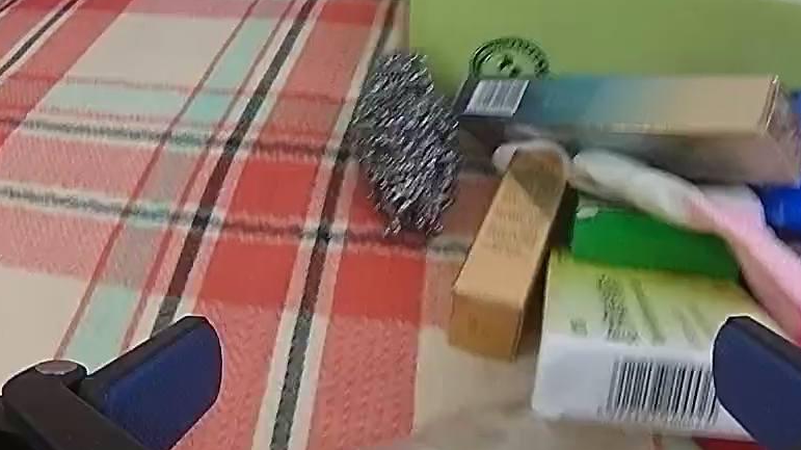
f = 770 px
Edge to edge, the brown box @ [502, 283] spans 25 mm.
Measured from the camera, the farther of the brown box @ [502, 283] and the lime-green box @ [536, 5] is the lime-green box.
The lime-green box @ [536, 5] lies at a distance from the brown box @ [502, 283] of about 127 mm.
